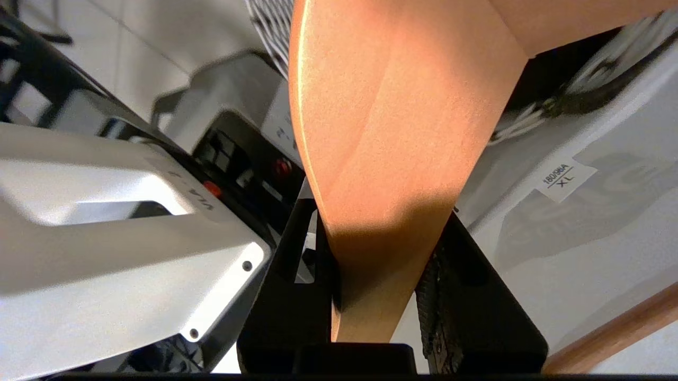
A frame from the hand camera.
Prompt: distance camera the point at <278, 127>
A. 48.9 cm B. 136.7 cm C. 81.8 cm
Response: A

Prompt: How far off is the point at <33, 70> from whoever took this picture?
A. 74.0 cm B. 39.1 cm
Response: B

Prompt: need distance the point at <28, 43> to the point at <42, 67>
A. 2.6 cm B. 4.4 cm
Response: A

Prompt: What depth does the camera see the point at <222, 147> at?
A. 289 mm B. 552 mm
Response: B

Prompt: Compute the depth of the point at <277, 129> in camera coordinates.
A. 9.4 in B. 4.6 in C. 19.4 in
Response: C

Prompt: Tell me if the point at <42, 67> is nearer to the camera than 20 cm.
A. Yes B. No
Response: B

